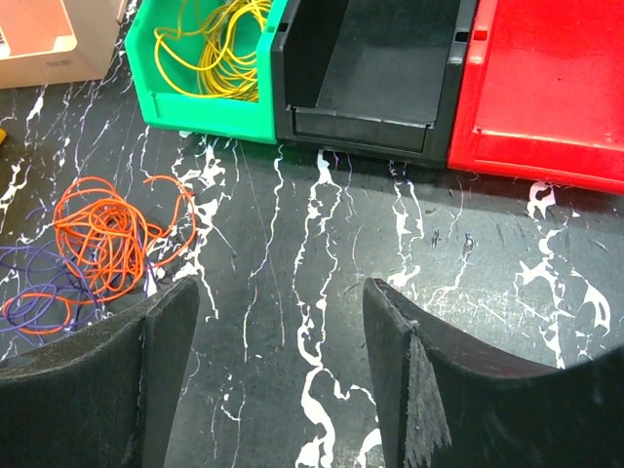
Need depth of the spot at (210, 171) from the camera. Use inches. It's about 13.9 in away.
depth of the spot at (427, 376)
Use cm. I'd say 7.9 cm.
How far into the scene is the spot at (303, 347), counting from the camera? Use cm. Its depth is about 29.0 cm.
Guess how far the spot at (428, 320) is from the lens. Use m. Approximately 0.102 m.
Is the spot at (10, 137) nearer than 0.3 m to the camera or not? Nope
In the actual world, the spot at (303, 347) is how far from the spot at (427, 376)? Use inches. I'd say 8.6 in.
